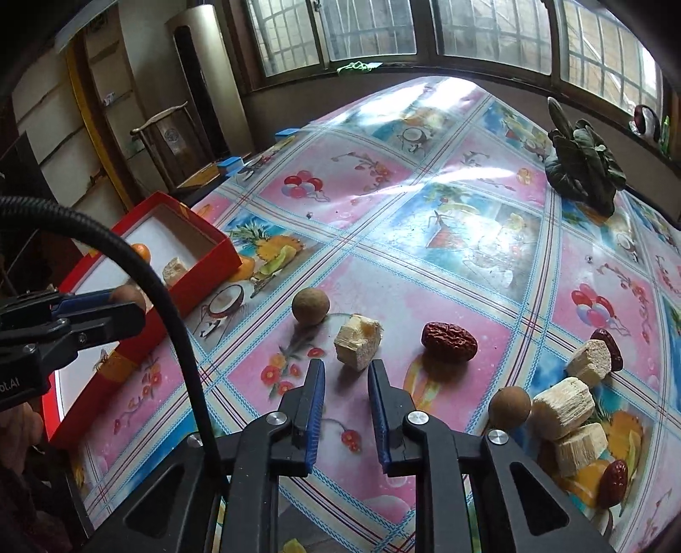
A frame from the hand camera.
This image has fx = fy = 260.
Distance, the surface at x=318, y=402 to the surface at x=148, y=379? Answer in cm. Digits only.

14.6

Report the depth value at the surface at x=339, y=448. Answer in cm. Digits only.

11.3

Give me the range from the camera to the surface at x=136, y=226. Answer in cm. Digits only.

29.5

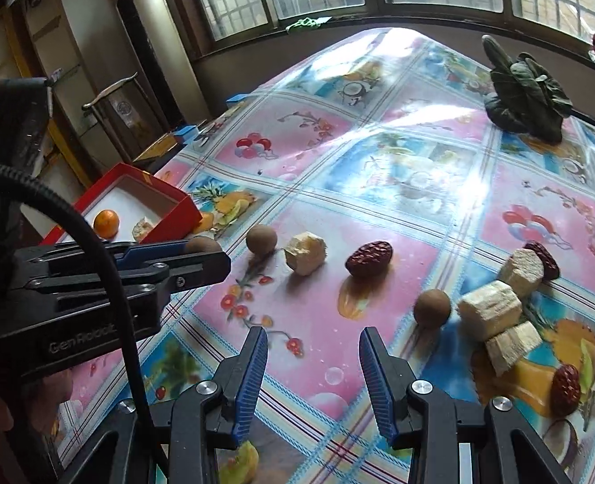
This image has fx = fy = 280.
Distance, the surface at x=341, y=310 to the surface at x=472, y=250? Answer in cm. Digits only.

9.7

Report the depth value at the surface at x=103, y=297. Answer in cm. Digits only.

8.0

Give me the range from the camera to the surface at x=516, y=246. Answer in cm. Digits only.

14.7

